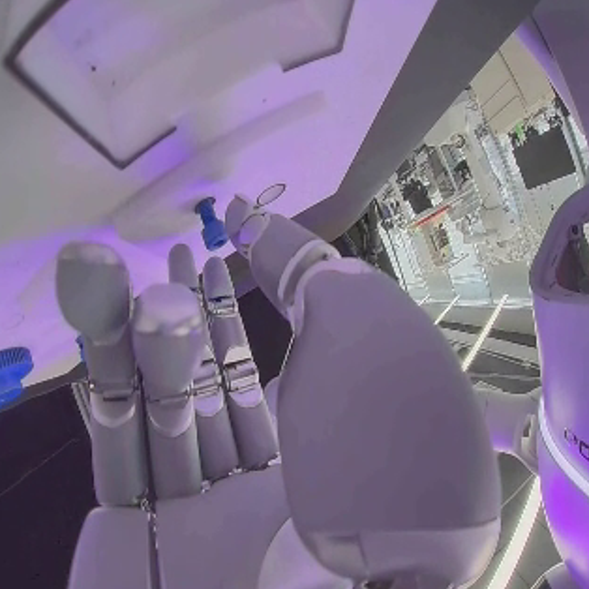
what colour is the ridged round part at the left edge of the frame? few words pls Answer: bright blue
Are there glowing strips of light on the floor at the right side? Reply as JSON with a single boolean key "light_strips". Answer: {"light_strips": true}
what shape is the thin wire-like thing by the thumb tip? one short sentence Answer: It's a thin oval loop.
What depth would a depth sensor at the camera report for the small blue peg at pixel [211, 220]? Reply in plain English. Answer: It's about 12.2 centimetres away.
